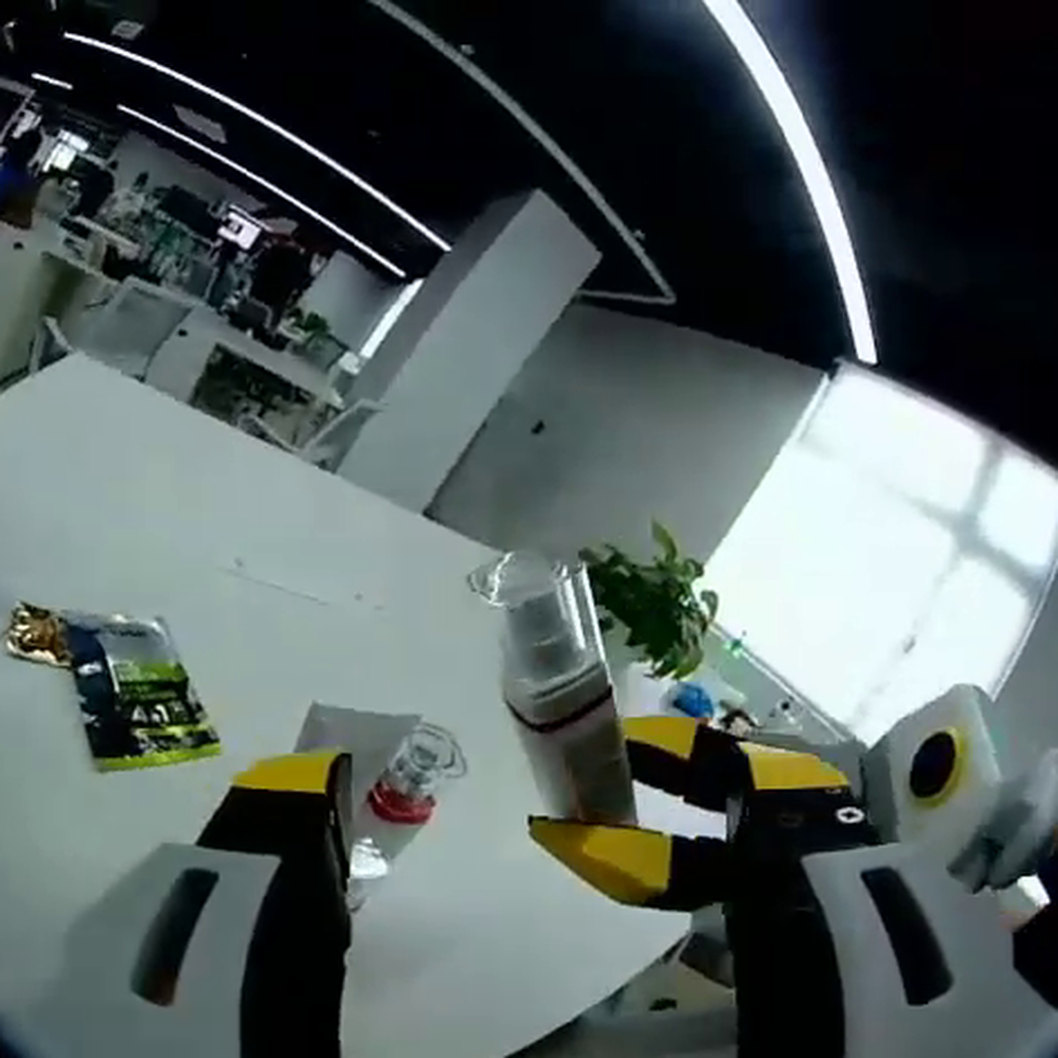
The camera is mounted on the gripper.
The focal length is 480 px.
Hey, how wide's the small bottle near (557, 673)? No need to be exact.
3 centimeters

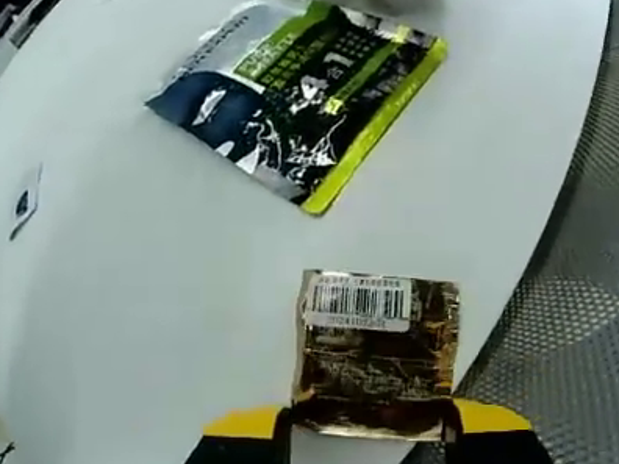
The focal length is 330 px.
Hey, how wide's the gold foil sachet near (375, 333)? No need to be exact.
6 centimeters

